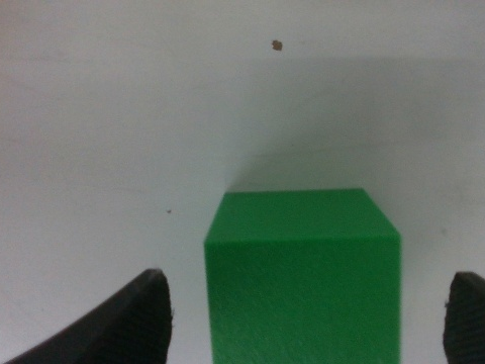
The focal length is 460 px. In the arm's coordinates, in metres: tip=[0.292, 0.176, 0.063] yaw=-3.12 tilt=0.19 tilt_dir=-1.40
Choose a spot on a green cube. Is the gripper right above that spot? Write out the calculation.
Green cube: at (302, 273)
Going straight down, the gripper lands at: (309, 300)
Offset right in the picture ≈ -0.002 m
Offset up in the picture ≈ 0.007 m
Picture right, in the arm's axes = (cos(yaw), sin(yaw)) = (cos(-3.12), sin(-3.12)) = (-1.000, -0.022)
Picture up, in the arm's axes = (-sin(yaw), cos(yaw)) = (0.022, -1.000)
Move = offset right × picture right + offset up × picture up = -0.002 × (-1.000, -0.022) + 0.007 × (0.022, -1.000) = (0.002, -0.007) m
Goal = tip + move = (0.292, 0.176) + (0.002, -0.007) = (0.294, 0.169) m
Distance to move = √(0.002² + (-0.007)²) = 0.007 m
Lined up (within 0.02 m)? 0.007 < 0.02, so yes
